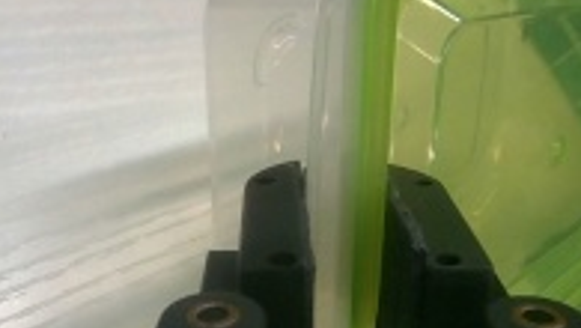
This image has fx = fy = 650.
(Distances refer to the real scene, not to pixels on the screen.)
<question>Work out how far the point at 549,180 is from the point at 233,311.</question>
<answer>The direct distance between the point at 549,180 and the point at 233,311 works out to 6.0in.</answer>
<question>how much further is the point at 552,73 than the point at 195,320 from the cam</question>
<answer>From the camera, the point at 552,73 is more distant than the point at 195,320 by 4.6in.</answer>
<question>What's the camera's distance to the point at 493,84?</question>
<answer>In camera coordinates, the point at 493,84 has a depth of 7.2in.</answer>
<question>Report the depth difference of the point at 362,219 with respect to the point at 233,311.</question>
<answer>How much farther the point at 362,219 is than the point at 233,311 from the camera: 0.9in.</answer>
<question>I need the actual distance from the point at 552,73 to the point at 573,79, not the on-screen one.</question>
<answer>Measured in 3D, the distance from the point at 552,73 to the point at 573,79 is 0.3in.</answer>
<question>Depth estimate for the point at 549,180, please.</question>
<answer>Along the camera's viewing axis, the point at 549,180 is 7.8in out.</answer>
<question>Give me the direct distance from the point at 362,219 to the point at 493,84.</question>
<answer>distance from the point at 362,219 to the point at 493,84 is roughly 4.1in</answer>
